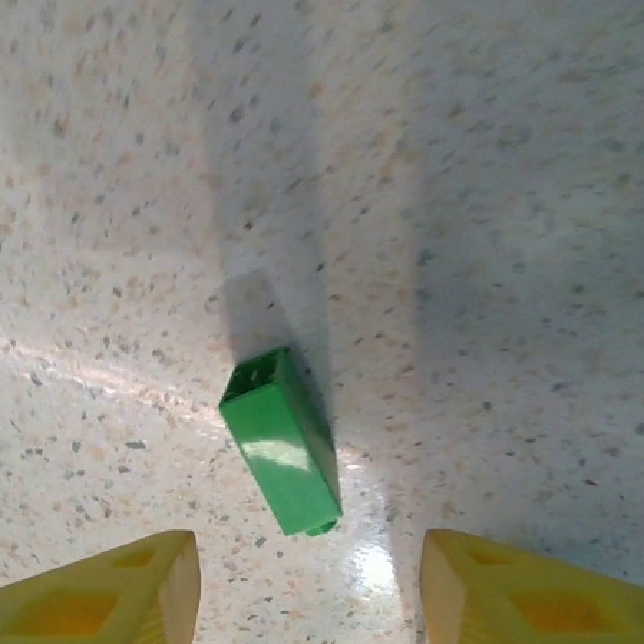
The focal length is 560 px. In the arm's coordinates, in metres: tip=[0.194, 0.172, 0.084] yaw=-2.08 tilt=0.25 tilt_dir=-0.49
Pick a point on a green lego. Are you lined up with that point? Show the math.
Green lego: at (283, 442)
Spot straight below the gripper: (309, 459)
Error right in the picture ≈ -0.006 m
Error up in the picture ≈ 0.005 m
Picture right, in the arm's axes = (cos(yaw), sin(yaw)) = (cos(-2.08), sin(-2.08)) = (-0.487, -0.873)
Picture up, in the arm's axes = (-sin(yaw), cos(yaw)) = (0.873, -0.487)
Move = error right × picture right + error up × picture up = -0.006 × (-0.487, -0.873) + 0.005 × (0.873, -0.487) = (0.007, 0.003) m
New position = tip + move = (0.194, 0.172) + (0.007, 0.003) = (0.201, 0.175) m
Length of the move = √(0.007² + 0.003²) = 0.008 m
Lined up (within 0.02 m)? 0.008 < 0.02, so yes
